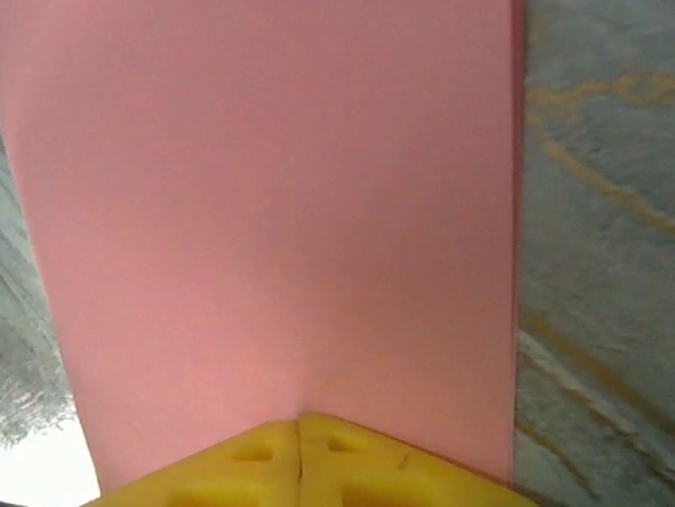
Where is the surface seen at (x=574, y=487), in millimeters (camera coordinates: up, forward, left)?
(-25, 70, -25)

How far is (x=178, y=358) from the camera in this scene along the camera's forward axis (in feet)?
0.367

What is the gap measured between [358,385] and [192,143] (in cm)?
4.3

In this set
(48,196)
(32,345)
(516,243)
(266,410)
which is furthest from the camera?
(32,345)

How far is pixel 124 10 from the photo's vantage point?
0.092 metres

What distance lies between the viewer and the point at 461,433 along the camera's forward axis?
7.8 cm

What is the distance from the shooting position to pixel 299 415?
0.096 meters

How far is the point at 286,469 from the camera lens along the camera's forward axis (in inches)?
2.93

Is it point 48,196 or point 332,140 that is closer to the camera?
point 332,140

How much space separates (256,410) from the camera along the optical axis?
0.336 feet

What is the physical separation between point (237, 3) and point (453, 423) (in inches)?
2.34

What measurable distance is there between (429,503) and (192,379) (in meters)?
0.053

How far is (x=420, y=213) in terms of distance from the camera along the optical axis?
2.80 inches

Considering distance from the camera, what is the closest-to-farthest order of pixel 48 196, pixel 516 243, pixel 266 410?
1. pixel 516 243
2. pixel 266 410
3. pixel 48 196

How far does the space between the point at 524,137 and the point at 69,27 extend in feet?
0.270

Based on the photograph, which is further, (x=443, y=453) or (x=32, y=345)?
(x=32, y=345)

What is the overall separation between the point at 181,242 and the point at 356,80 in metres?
0.045

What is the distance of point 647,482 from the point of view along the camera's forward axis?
65 millimetres

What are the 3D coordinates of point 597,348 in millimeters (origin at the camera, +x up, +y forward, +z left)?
(-9, 64, -26)

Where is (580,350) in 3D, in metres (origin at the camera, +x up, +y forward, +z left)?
(-0.010, 0.065, -0.024)

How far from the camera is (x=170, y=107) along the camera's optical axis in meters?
0.092

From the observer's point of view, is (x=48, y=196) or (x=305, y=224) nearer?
(x=305, y=224)

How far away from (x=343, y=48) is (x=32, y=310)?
11.5cm
